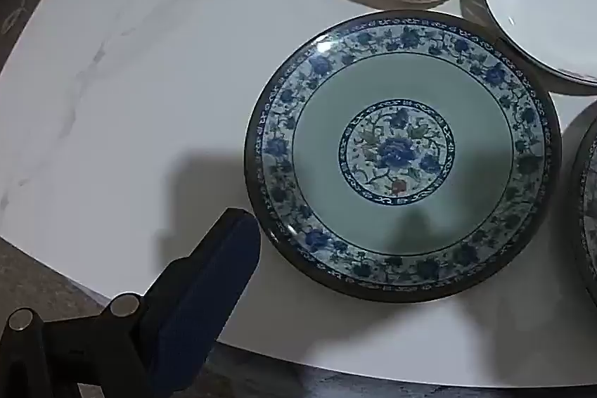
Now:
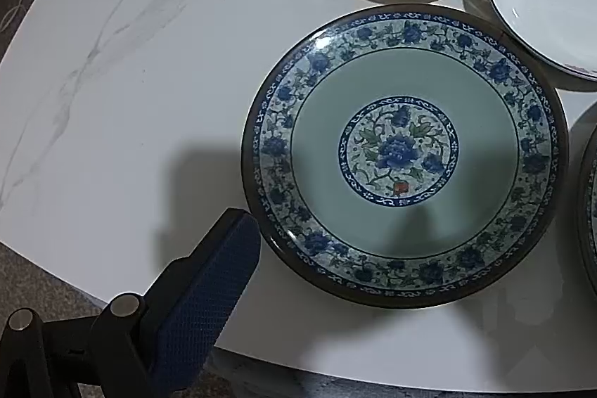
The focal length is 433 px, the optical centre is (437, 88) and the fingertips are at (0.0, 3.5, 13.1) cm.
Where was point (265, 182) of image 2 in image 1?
[267, 181]
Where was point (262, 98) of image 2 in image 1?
[265, 100]
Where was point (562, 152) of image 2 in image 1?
[555, 153]
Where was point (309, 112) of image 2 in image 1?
[310, 114]
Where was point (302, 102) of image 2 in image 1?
[304, 104]
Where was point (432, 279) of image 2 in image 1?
[428, 275]
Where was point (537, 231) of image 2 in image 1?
[530, 229]
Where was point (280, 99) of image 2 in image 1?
[282, 101]
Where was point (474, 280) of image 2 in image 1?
[469, 276]
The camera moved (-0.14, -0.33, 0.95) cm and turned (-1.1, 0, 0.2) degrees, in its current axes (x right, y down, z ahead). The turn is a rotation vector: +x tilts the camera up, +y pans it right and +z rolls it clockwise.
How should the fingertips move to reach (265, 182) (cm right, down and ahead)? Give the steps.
In image 1: (267, 181)
Lens distortion: too large to triangulate
Depth by eye ≈ 24.1 cm
Right of the camera ≈ -10.3 cm
Down from the camera ≈ 5.7 cm
Offset = (right, down, depth) - fingertips = (-10.3, 5.7, 24.1) - (0.0, 3.5, 13.1) = (-10.3, 2.2, 11.0) cm
Would closing now pinch that exact spot? no
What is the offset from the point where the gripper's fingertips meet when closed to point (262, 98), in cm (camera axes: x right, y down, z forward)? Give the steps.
In image 1: (265, 100)
Lens distortion: small
Corrected for the turn = (265, 100) rotated by (1.1, 0, -0.2) degrees = (265, 92)
Disparity in y = 92 - 98 = -6 px, too small to triangulate
Depth by eye ≈ 26.5 cm
Right of the camera ≈ -11.3 cm
Down from the camera ≈ 0.7 cm
Offset = (right, down, depth) - fingertips = (-11.3, 0.7, 26.5) - (0.0, 3.5, 13.1) = (-11.3, -2.8, 13.4) cm
Would closing now pinch that exact spot? no
